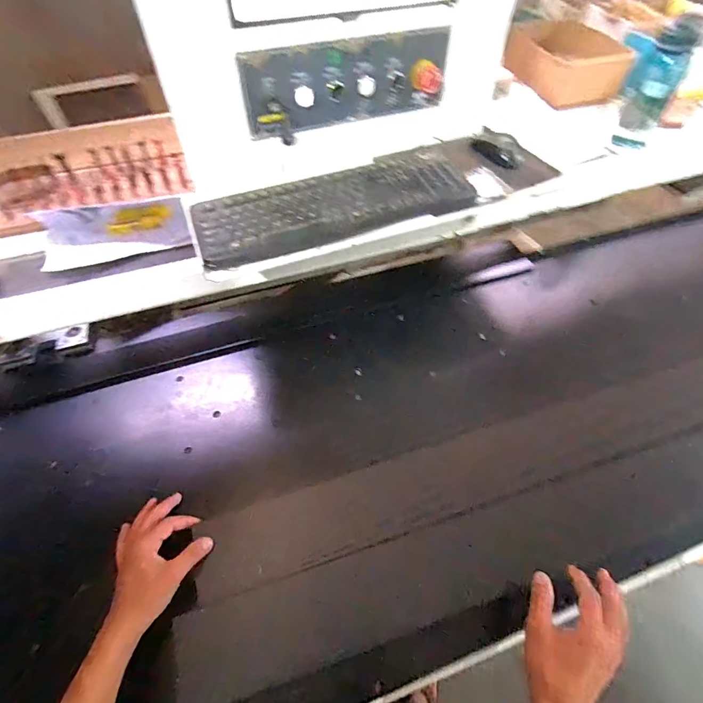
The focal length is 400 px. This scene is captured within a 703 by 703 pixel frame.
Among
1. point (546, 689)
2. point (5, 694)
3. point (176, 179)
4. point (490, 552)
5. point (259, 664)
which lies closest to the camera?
point (546, 689)

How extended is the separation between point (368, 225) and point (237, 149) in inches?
11.49

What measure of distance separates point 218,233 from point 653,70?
109.5 cm

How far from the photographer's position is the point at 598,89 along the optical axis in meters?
1.325

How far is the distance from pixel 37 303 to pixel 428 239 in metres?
0.735

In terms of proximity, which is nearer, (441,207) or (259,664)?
(259,664)

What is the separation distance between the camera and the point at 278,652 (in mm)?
471

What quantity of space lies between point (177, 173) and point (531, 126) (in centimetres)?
86.1

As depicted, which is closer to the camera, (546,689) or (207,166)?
(546,689)

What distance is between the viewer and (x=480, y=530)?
54.0cm

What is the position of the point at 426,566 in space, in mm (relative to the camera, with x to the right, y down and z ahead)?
(98, 281, 520)

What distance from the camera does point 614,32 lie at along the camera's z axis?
4.294 ft

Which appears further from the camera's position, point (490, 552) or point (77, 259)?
point (77, 259)

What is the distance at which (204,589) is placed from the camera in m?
0.490

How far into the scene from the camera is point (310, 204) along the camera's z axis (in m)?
0.635

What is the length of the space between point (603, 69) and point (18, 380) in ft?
5.975

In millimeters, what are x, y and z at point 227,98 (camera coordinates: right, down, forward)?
(-204, -414, 652)

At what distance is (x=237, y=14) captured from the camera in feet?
1.909

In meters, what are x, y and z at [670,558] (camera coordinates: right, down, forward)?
(0.440, 0.287, 0.551)

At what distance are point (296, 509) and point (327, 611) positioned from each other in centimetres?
12.7

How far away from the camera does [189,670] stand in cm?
44.5

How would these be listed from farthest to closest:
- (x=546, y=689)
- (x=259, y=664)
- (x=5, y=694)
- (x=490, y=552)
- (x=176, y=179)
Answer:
(x=176, y=179)
(x=5, y=694)
(x=490, y=552)
(x=259, y=664)
(x=546, y=689)

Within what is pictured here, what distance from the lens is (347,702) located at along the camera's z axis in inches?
17.64
